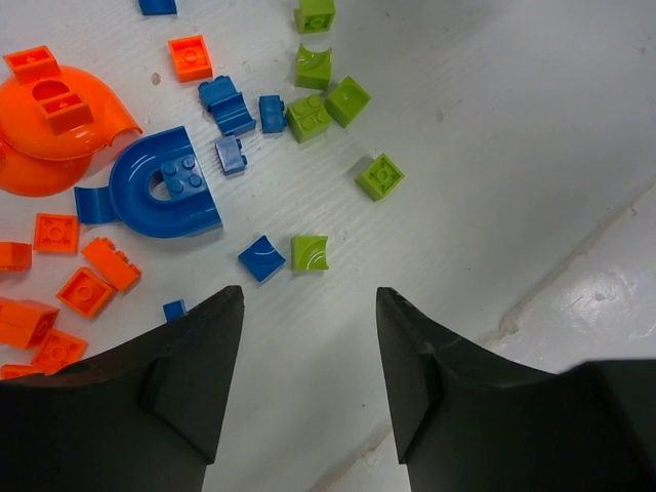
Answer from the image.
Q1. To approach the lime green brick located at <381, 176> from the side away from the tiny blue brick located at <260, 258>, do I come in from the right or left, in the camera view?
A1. right

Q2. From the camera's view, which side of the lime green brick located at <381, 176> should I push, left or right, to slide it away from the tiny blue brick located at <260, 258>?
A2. left

